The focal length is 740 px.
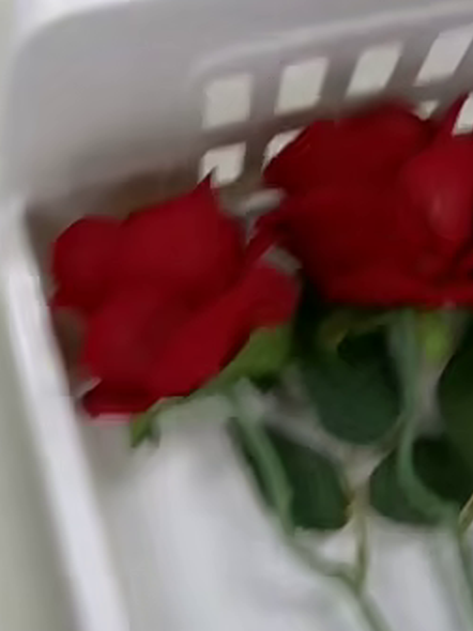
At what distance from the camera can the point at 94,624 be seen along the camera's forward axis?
228 mm

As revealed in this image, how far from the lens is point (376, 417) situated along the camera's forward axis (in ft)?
0.823

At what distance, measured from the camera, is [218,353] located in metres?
0.231

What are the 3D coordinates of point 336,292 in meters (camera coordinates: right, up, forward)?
(0.032, 0.007, 0.241)

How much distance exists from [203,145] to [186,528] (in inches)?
5.54

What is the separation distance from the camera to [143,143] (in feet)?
0.851

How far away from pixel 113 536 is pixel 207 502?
0.124 ft

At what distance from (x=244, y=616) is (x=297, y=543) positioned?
34 millimetres

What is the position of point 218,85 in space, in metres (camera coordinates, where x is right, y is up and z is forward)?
(-0.006, 0.072, 0.243)

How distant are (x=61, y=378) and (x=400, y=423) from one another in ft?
0.383

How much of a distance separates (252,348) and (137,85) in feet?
0.288

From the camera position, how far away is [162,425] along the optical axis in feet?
0.927

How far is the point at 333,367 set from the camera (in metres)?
0.253

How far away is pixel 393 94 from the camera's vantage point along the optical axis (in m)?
0.272

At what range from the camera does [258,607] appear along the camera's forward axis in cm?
26.7

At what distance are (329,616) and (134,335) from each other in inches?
5.18

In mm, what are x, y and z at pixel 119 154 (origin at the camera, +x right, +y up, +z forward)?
(-41, 55, 261)

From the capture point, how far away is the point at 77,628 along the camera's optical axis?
0.864ft
